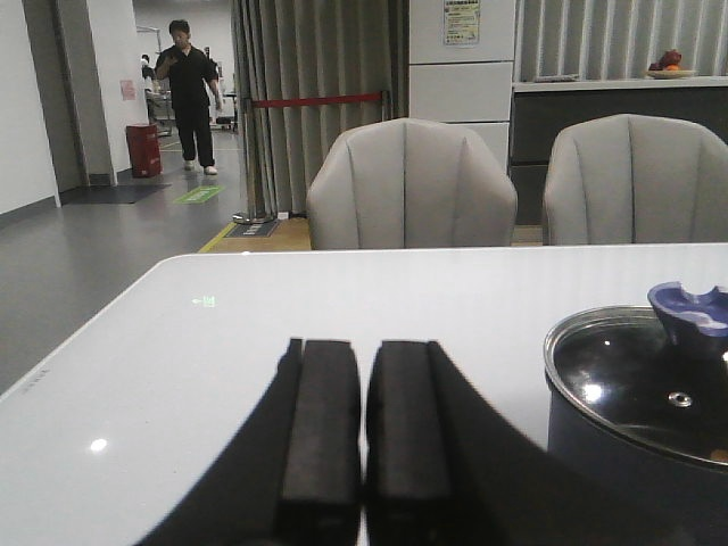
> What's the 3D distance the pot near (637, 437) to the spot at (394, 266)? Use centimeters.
Roughly 55.0 cm.
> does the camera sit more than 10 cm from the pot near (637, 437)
Yes
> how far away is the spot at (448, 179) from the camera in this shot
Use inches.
Roughly 51.9 in.
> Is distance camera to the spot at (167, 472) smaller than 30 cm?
No
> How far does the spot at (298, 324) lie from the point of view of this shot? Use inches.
Estimated at 25.1 in.
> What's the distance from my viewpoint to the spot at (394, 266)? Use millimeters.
The spot at (394, 266) sits about 820 mm away.
